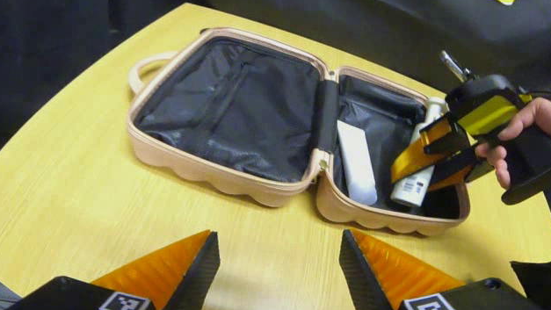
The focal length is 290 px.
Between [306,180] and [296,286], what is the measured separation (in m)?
0.13

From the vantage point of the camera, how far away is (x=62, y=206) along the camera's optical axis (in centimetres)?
22.0

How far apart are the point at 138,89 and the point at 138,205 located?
0.17m

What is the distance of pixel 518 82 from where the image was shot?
57.0cm

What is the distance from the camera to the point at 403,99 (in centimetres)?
49.0

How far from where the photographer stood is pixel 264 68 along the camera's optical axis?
423 millimetres

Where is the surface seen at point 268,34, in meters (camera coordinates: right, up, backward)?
(-0.019, 0.317, -0.593)

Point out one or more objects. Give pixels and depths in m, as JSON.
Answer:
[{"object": "wooden table", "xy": [79, 203], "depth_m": 0.231}, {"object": "white tube", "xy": [357, 162], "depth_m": 0.356}, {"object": "suitcase", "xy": [220, 172], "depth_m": 0.271}]

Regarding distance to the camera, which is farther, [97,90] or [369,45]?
[369,45]

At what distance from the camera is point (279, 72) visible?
42.6 centimetres

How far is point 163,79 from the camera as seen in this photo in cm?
30.6

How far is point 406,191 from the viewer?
311 millimetres

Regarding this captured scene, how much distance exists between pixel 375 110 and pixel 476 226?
1.050ft

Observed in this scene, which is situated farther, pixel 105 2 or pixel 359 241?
pixel 105 2

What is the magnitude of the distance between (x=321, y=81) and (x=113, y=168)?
13.10 inches

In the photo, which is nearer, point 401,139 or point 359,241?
point 359,241

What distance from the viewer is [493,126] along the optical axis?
0.21m

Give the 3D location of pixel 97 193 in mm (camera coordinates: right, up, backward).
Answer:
(-186, -52, -247)
